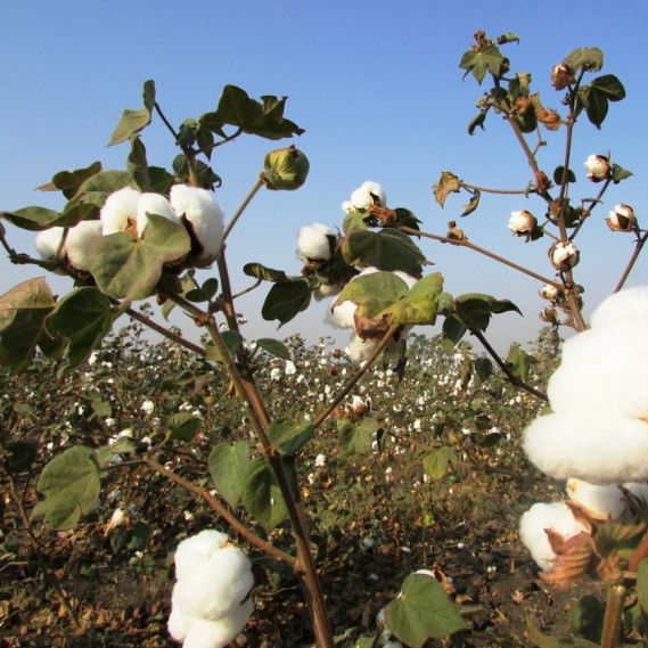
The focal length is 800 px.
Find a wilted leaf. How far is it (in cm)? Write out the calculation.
Pixel: (68, 487)
Opposite edges: (52, 526), (84, 446)
Size in pixels = sqrt((84 - 52)**2 + (526 - 446)**2) = 86 px
Actual size ~ 6.1 cm
Depth = focal length * actual size / size in pixels = 800 * 6.1 / 86 = 56.7 cm
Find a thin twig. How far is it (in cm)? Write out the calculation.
Pixel: (506, 368)
Opposite edges: (469, 330), (546, 402)
Size in pixels = sqrt((546 - 469)**2 + (402 - 330)**2) = 105 px
Actual size ~ 9.6 cm
Depth = focal length * actual size / size in pixels = 800 * 9.6 / 105 = 73.1 cm
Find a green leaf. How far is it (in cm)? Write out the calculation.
Pixel: (251, 115)
Opposite edges: (199, 117), (303, 129)
Size in pixels = sqrt((303 - 199)**2 + (129 - 117)**2) = 105 px
Actual size ~ 7.1 cm
Depth = focal length * actual size / size in pixels = 800 * 7.1 / 105 = 54.1 cm
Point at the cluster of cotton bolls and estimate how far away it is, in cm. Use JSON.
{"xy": [620, 411], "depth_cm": 32.9}
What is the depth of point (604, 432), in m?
0.328
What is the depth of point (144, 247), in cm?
43.0
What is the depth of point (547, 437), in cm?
34.1
